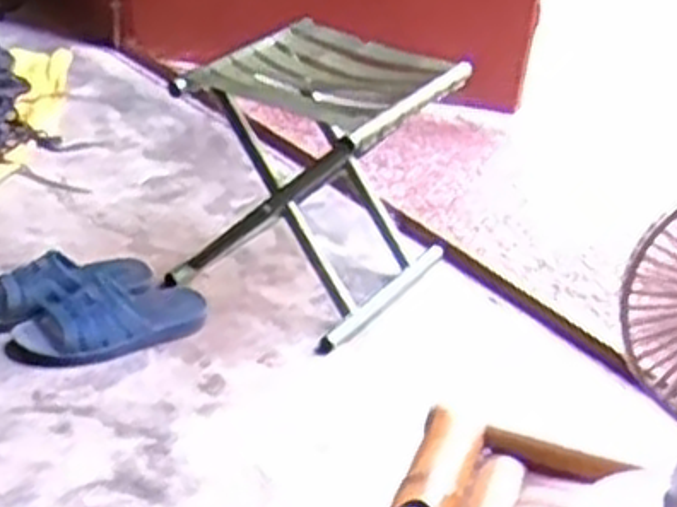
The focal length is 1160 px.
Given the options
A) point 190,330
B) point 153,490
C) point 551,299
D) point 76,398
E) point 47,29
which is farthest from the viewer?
point 47,29

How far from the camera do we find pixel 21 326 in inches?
56.02

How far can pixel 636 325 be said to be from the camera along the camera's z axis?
2.453ft

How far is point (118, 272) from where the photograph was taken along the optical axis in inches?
59.59

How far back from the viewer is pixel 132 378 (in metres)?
1.384

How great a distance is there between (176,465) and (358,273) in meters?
0.477

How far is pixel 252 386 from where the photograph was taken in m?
1.405

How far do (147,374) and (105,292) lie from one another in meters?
0.118

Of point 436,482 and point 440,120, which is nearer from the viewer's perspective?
point 436,482

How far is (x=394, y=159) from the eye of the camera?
2.044m

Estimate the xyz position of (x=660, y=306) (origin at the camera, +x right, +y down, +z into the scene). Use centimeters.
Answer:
(20.0, 3.3, 73.7)

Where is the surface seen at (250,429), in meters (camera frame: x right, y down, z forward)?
(-0.100, 0.201, 1.320)

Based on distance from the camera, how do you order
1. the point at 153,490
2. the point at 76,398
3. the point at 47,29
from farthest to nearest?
the point at 47,29, the point at 76,398, the point at 153,490

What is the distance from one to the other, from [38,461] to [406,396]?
0.435 m

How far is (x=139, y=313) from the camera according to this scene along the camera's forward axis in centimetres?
142.4

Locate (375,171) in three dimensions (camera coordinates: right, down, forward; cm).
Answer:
(6.3, -14.1, 202.4)

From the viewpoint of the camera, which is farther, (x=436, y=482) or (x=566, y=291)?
(x=566, y=291)

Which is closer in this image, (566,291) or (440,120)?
(566,291)

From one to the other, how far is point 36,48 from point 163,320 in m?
1.077

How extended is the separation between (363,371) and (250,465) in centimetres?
25.0

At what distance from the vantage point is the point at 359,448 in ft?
4.176

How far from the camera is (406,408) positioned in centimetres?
135.5

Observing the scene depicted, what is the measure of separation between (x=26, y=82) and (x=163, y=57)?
11.67 inches
